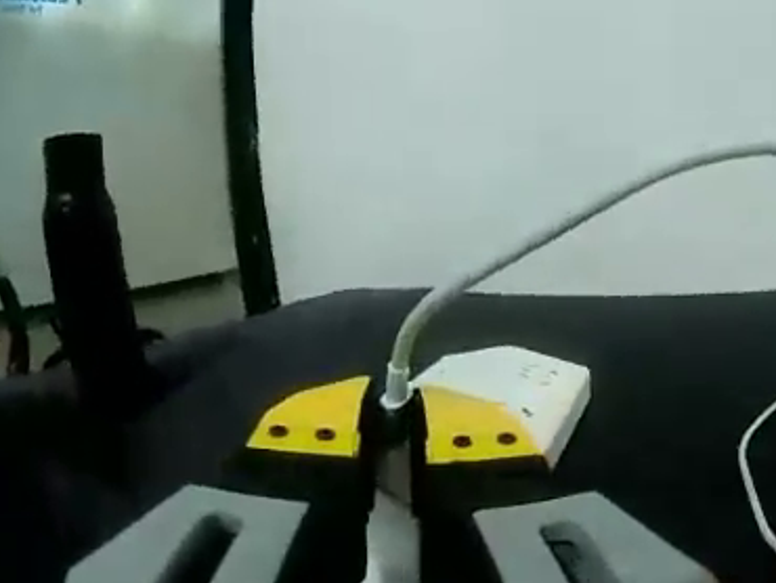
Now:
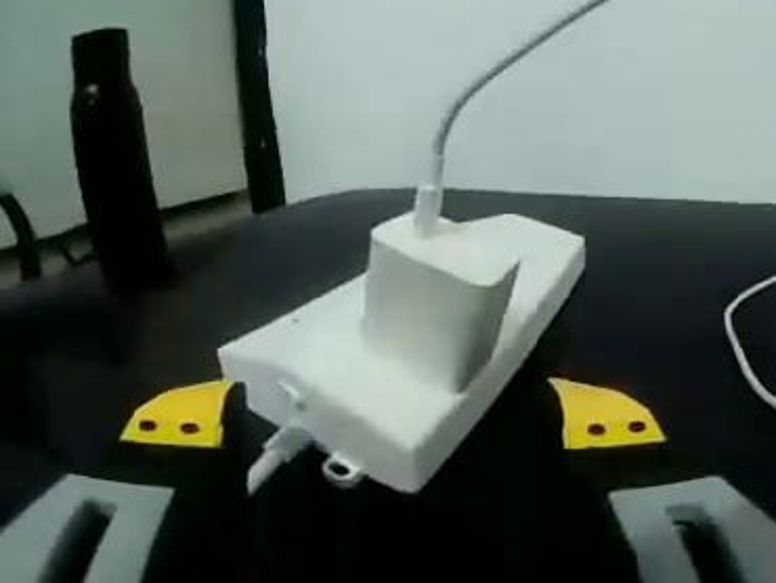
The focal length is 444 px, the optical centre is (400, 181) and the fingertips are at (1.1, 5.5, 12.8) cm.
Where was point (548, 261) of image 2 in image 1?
[548, 406]
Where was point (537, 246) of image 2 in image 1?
[534, 391]
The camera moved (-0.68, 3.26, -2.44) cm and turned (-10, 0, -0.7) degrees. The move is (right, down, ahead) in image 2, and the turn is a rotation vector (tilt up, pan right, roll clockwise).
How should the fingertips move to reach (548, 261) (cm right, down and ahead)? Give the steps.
Same point in image 1: (548, 406)
Lens distortion: too large to triangulate
Depth by eye ≈ 23.2 cm
Right of the camera ≈ 8.2 cm
Down from the camera ≈ 4.4 cm
From the fingertips = (right, down, depth) - fingertips = (8.2, 4.4, 23.2) - (1.1, 5.5, 12.8) = (7.1, -1.1, 10.4) cm
Between the fingers? no
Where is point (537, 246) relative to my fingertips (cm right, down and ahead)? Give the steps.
Same point in image 1: (534, 391)
Lens distortion: too large to triangulate
Depth by eye ≈ 25.0 cm
Right of the camera ≈ 8.1 cm
Down from the camera ≈ 3.8 cm
From the fingertips = (right, down, depth) - fingertips = (8.1, 3.8, 25.0) - (1.1, 5.5, 12.8) = (7.0, -1.7, 12.2) cm
Between the fingers? no
